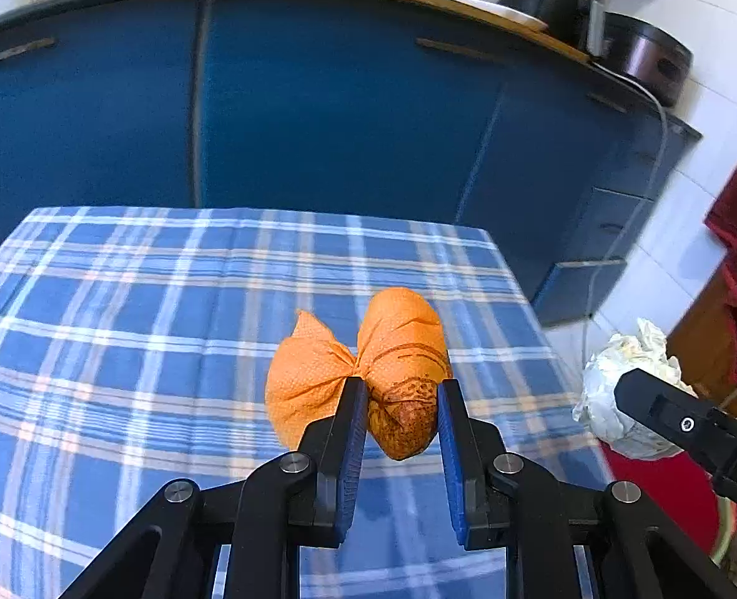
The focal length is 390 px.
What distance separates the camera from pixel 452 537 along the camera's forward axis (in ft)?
0.59

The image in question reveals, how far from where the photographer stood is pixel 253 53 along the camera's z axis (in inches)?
16.00

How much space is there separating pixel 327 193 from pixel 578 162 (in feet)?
1.81

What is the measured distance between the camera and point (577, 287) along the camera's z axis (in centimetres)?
106.5

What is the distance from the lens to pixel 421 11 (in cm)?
42.2

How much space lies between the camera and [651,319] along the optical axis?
103.1 centimetres

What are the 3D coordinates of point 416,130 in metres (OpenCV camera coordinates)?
(0.071, -0.265, 0.563)

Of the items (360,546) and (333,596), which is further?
(360,546)

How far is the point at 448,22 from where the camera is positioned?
0.44m

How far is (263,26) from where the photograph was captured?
38.5 cm

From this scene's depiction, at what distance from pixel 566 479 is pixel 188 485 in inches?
9.26

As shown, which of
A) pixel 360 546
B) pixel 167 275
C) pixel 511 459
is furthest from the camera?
pixel 167 275

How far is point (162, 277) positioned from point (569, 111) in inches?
28.85

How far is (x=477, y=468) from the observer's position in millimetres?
77

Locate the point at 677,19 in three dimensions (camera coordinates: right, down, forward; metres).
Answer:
(0.956, -0.895, 0.669)

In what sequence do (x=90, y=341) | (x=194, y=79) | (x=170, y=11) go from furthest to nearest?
1. (x=194, y=79)
2. (x=170, y=11)
3. (x=90, y=341)

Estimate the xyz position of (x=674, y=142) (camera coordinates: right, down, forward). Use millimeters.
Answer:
(856, -446, 767)

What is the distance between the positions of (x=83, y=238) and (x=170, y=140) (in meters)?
0.21

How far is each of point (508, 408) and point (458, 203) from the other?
52.1 cm

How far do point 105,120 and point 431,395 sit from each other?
1.754 feet

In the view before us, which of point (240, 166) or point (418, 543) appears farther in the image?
point (240, 166)

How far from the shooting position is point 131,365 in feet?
0.73

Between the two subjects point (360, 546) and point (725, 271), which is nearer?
point (360, 546)
